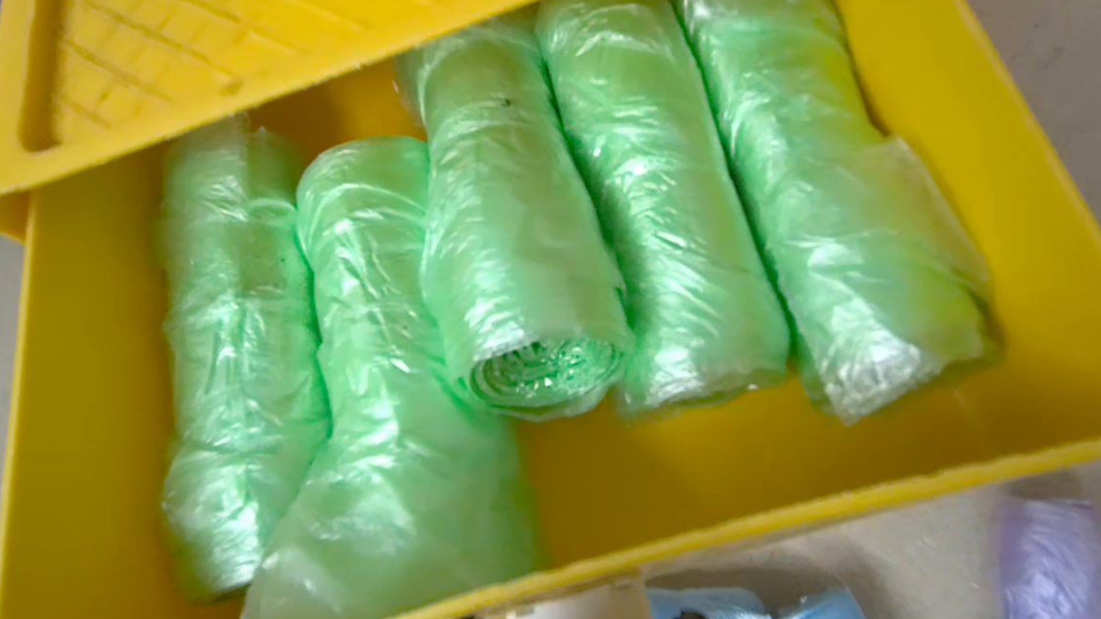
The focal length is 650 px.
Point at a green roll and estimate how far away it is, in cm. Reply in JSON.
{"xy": [871, 254], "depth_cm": 12.3}
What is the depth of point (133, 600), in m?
0.131
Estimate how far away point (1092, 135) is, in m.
0.315
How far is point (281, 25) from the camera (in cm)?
13.1
